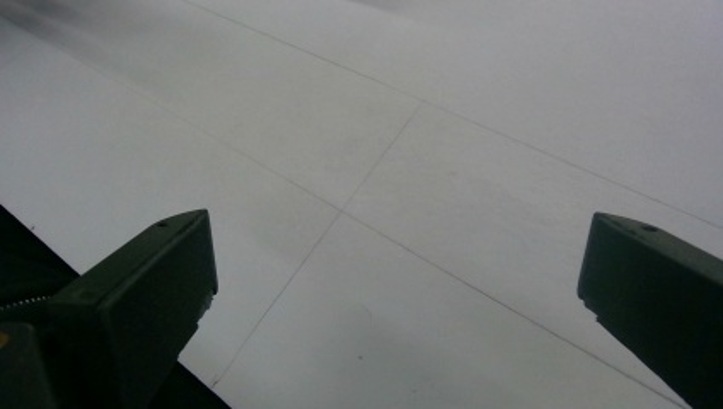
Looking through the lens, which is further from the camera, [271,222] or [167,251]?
[271,222]

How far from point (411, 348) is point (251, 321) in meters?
0.081

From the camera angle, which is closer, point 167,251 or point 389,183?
point 167,251

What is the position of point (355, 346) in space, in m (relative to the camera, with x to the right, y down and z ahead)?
(-0.003, 0.069, 0.178)

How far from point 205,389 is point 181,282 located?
0.127 m

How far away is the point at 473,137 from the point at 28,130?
30.3cm

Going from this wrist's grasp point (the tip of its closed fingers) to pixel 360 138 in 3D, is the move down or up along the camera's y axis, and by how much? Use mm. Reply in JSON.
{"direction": "up", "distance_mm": 47}

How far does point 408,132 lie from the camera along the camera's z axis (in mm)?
230

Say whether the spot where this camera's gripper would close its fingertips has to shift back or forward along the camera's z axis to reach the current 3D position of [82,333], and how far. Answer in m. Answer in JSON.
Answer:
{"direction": "back", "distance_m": 0.059}

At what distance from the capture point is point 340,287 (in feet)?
0.627

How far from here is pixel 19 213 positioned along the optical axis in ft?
0.746

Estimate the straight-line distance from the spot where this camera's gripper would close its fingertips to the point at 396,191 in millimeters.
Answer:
102

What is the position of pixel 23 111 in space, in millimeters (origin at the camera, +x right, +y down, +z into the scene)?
(-244, -67, 266)

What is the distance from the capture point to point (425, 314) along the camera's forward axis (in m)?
0.182

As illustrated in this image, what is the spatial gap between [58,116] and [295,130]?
17.5 cm

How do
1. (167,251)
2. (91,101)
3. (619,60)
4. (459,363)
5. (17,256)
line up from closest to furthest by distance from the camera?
(167,251) → (459,363) → (17,256) → (619,60) → (91,101)

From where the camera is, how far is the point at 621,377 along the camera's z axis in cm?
16.2

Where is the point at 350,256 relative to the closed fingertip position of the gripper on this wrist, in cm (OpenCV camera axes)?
(-1.4, 2.1, 8.6)

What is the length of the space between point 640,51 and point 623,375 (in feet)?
0.676

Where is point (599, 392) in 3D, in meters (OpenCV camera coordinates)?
(0.104, 0.083, 0.161)

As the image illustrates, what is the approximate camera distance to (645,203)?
19.7 centimetres

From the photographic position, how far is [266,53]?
272mm

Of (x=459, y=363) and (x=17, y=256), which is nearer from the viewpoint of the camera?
(x=459, y=363)

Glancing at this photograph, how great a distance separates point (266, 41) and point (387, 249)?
187 mm

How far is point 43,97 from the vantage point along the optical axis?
271mm

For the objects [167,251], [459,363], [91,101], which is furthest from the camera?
[91,101]

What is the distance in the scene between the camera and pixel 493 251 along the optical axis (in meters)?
0.193
